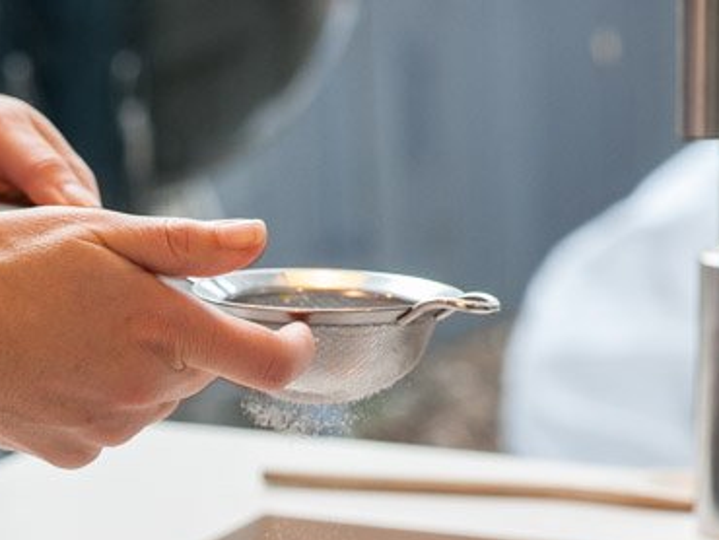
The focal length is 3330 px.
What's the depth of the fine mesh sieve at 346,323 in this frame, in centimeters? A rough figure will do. Approximately 128 centimeters.
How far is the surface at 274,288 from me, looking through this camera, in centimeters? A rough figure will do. I'd say 136 centimeters.
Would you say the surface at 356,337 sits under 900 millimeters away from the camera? no
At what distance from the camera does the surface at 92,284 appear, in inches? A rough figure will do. 48 inches, roughly.
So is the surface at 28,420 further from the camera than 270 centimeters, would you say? no
